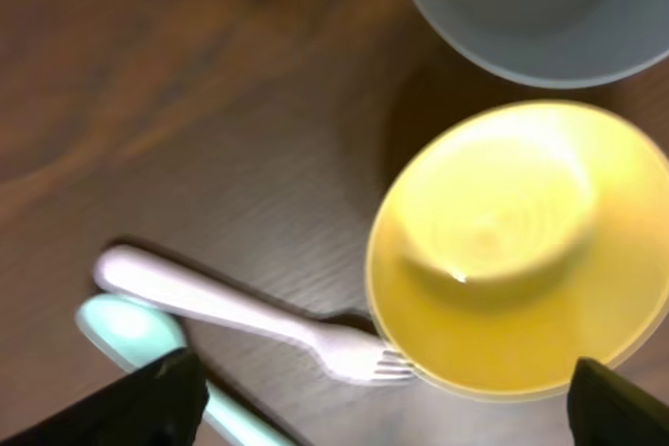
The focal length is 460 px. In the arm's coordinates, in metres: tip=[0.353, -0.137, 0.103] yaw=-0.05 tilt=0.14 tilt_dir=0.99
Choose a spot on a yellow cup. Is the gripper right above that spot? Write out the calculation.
Yellow cup: at (529, 240)
Going straight down, the gripper lands at: (366, 258)
Error right in the image ≈ 0.075 m
Error up in the image ≈ -0.007 m (measured parallel to the ground, though from here the point appears above the landing spot)
Image right, in the arm's axes = (cos(yaw), sin(yaw)) = (cos(-0.05), sin(-0.05)) = (0.999, -0.050)
Image up, in the arm's axes = (-sin(yaw), cos(yaw)) = (0.050, 0.999)
Move = error right * image right + error up * image up = 0.075 * (0.999, -0.050) + (-0.007) * (0.050, 0.999) = (0.075, -0.011) m
Goal = tip + move = (0.353, -0.137) + (0.075, -0.011) = (0.428, -0.148) m
Distance to move = sqrt(0.075^2 + (-0.011)^2) = 0.076 m
Lined up (within 0.02 m)? 0.076 >= 0.02, so no
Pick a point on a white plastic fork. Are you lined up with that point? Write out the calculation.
White plastic fork: at (361, 361)
Going straight down, the gripper lands at: (366, 258)
Error right in the image ≈ -0.002 m
Error up in the image ≈ -0.069 m
Image right, in the arm's axes = (cos(yaw), sin(yaw)) = (cos(-0.05), sin(-0.05)) = (0.999, -0.050)
Image up, in the arm's axes = (-sin(yaw), cos(yaw)) = (0.050, 0.999)
Move = error right * image right + error up * image up = -0.002 * (0.999, -0.050) + (-0.069) * (0.050, 0.999) = (-0.005, -0.069) m
Goal = tip + move = (0.353, -0.137) + (-0.005, -0.069) = (0.348, -0.206) m
Distance to move = sqrt((-0.005)^2 + (-0.069)^2) = 0.069 m
Lined up (within 0.02 m)? 0.069 >= 0.02, so no
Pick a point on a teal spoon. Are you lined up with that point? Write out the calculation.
Teal spoon: at (129, 330)
Going straight down, the gripper lands at: (366, 258)
Error right in the image ≈ -0.110 m
Error up in the image ≈ -0.050 m
Image right, in the arm's axes = (cos(yaw), sin(yaw)) = (cos(-0.05), sin(-0.05)) = (0.999, -0.050)
Image up, in the arm's axes = (-sin(yaw), cos(yaw)) = (0.050, 0.999)
Move = error right * image right + error up * image up = -0.110 * (0.999, -0.050) + (-0.050) * (0.050, 0.999) = (-0.112, -0.044) m
Goal = tip + move = (0.353, -0.137) + (-0.112, -0.044) = (0.241, -0.181) m
Distance to move = sqrt((-0.112)^2 + (-0.044)^2) = 0.120 m
Lined up (within 0.02 m)? 0.120 >= 0.02, so no
